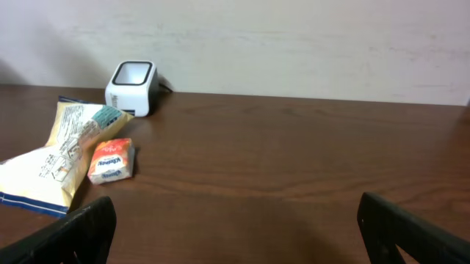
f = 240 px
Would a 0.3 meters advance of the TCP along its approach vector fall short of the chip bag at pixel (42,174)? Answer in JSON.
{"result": false}
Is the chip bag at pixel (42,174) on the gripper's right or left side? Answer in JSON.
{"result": "left"}
